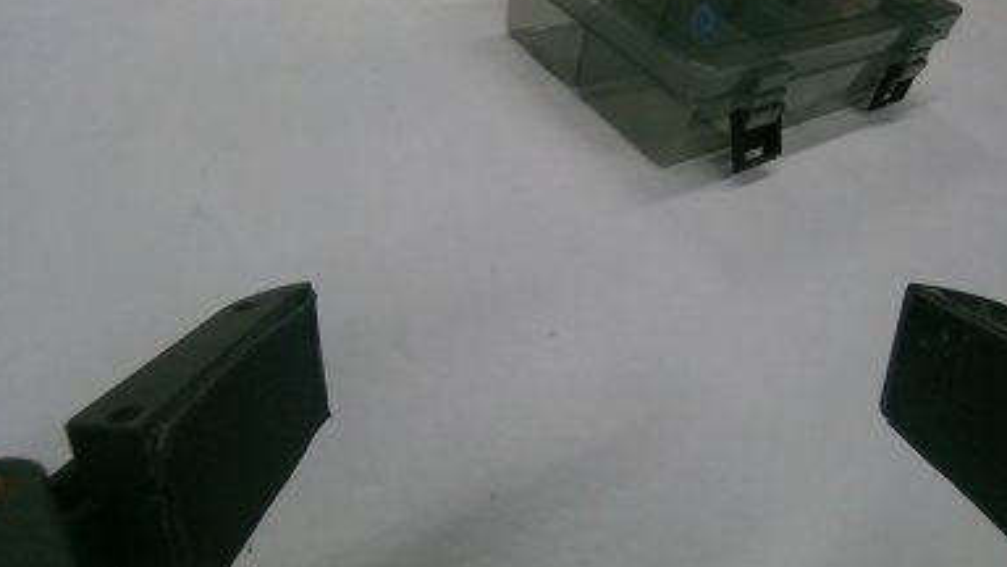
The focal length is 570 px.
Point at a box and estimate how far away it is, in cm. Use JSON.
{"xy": [711, 61], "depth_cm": 20.7}
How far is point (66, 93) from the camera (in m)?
0.215
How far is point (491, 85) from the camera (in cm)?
26.2
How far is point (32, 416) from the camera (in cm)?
13.7
